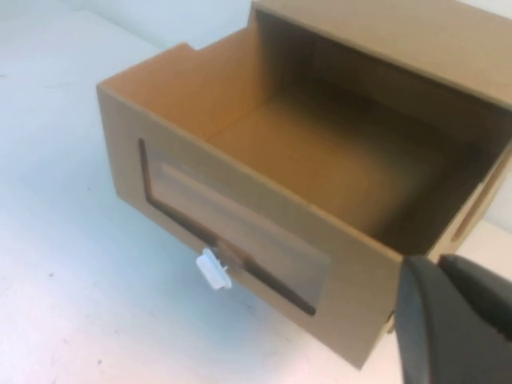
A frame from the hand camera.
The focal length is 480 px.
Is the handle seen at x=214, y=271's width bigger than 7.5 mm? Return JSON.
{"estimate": true}
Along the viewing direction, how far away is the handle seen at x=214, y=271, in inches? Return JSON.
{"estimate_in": 15.5}
